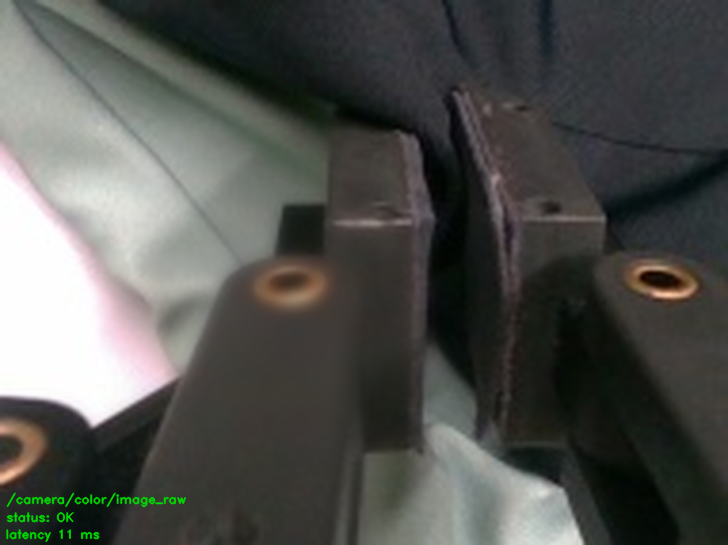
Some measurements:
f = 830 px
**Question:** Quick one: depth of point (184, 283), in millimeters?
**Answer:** 107

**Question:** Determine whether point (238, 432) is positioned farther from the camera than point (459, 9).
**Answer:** No

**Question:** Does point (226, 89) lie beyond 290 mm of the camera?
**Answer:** No

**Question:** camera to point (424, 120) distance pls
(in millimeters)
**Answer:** 109

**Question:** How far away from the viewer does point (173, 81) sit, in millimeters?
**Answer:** 113

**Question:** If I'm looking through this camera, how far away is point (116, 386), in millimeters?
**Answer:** 107

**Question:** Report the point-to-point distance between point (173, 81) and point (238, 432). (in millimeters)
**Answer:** 66

